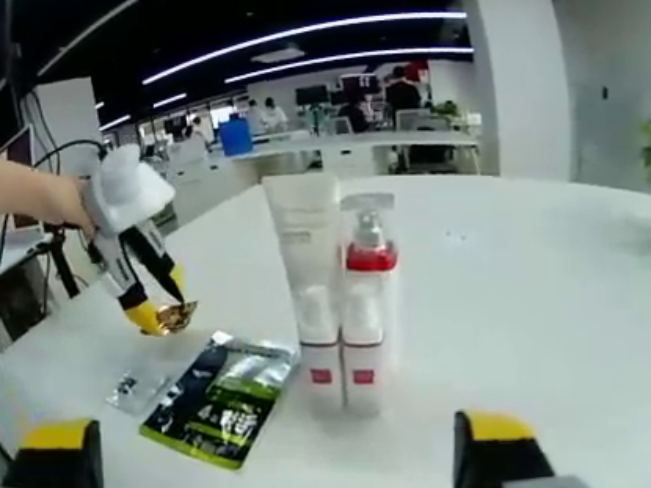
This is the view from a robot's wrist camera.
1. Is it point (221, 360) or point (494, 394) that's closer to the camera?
point (494, 394)
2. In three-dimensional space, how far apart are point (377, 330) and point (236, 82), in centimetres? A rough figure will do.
573
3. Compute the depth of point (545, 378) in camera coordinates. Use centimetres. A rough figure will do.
24
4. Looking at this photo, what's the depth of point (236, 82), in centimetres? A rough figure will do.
498
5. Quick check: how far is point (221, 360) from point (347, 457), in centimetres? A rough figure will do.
18
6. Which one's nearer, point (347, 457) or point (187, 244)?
point (347, 457)
